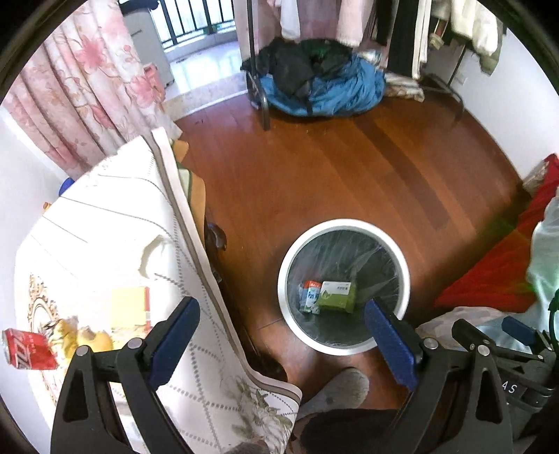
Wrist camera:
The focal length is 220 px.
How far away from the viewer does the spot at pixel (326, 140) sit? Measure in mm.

About 830 millimeters.

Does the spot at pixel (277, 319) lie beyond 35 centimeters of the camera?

yes

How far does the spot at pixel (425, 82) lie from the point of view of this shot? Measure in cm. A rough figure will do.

Its depth is about 101 centimeters.

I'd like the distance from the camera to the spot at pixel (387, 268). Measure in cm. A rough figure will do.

I'd estimate 41 centimeters.

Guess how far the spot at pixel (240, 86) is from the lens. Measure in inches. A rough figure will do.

Close to 40 inches.

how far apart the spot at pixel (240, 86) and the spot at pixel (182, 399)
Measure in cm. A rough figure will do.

Roughly 137 centimeters in a straight line.

